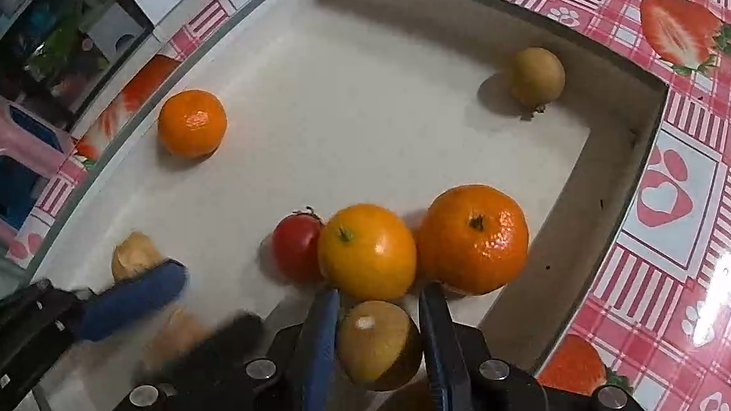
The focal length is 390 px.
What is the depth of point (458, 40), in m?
0.183
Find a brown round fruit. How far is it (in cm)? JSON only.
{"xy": [375, 348], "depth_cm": 9.6}
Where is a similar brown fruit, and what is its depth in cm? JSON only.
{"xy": [537, 78], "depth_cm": 14.8}
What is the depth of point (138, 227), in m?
0.180
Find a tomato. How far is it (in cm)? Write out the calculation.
Position in the image: (296, 247)
Endpoints: (296, 212), (296, 284)
Apparent span = 284 − 212 = 72 px
Actual span ≈ 2.6 cm
Distance = focal length × actual span / apparent span = 390 × 2.6 / 72 = 14.1 cm
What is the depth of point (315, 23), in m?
0.217
